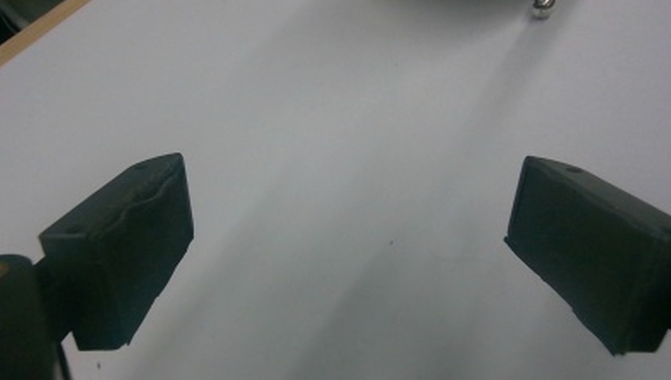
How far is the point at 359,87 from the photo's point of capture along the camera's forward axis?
194mm

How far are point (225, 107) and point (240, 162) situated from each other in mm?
44

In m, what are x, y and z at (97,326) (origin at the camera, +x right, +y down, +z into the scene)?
(-0.043, 0.025, 0.065)

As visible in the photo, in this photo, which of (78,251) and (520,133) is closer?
(78,251)

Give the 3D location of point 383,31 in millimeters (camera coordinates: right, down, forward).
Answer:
(28, -93, 216)

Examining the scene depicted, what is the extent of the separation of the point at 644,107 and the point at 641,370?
105mm

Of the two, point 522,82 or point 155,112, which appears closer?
point 522,82

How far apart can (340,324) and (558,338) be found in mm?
70

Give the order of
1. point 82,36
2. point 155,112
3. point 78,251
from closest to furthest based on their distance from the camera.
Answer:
point 78,251, point 155,112, point 82,36

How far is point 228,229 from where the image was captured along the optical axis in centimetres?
16.3

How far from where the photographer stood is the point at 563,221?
0.081m

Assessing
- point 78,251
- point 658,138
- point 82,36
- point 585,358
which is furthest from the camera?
point 82,36

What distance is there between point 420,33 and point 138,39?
0.209 m

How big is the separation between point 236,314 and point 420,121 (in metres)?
0.117

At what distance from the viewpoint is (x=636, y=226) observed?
6.6cm

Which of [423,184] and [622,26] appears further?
[622,26]

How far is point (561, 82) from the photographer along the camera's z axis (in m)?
0.169

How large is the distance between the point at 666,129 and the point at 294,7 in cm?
21.3

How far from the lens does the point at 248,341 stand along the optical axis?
0.135 meters

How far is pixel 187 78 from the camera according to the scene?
23.2 centimetres

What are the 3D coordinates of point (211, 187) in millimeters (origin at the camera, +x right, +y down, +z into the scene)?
(-61, -1, 178)

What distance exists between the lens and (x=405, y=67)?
0.641 feet

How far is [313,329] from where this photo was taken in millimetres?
133
